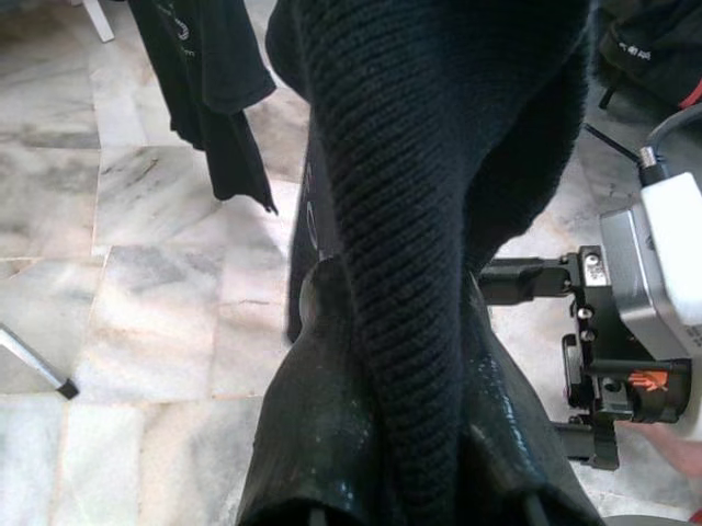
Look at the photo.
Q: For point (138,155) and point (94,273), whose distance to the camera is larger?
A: point (138,155)
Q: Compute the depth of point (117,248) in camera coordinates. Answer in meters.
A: approx. 1.013 m
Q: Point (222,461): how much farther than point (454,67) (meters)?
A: approx. 0.736 m
